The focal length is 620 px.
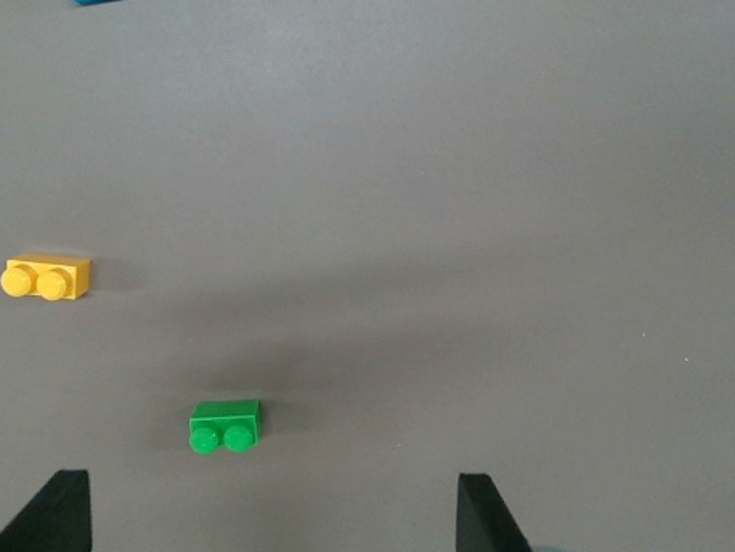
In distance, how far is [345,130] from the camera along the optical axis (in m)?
0.569

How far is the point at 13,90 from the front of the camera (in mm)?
534

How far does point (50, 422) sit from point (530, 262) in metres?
0.502

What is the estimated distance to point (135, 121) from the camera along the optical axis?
550 millimetres

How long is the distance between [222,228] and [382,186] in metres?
0.156

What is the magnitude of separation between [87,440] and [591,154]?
0.567 metres

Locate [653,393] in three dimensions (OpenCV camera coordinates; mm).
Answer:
(287, 118, 655)

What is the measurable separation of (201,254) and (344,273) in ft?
0.451

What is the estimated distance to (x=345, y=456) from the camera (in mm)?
641

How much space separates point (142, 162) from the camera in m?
0.559

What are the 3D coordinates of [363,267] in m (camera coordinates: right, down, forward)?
(-0.005, -0.009, 0.599)

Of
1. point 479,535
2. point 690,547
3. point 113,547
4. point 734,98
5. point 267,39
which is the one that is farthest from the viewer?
point 690,547

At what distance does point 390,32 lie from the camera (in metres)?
0.553

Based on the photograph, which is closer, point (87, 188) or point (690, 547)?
point (87, 188)

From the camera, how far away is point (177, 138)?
1.828ft

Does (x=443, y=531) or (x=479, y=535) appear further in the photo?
(x=443, y=531)

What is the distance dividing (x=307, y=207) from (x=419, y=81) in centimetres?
15.5

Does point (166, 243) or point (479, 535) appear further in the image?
point (166, 243)

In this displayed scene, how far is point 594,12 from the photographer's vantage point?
0.565 metres

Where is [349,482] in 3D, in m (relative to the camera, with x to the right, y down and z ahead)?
(-0.020, 0.212, 0.648)

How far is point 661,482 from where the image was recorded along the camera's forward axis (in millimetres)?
678

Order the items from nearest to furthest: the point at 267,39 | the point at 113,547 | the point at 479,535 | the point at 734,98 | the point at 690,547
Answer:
the point at 479,535 < the point at 267,39 < the point at 734,98 < the point at 113,547 < the point at 690,547

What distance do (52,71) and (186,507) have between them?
0.450m
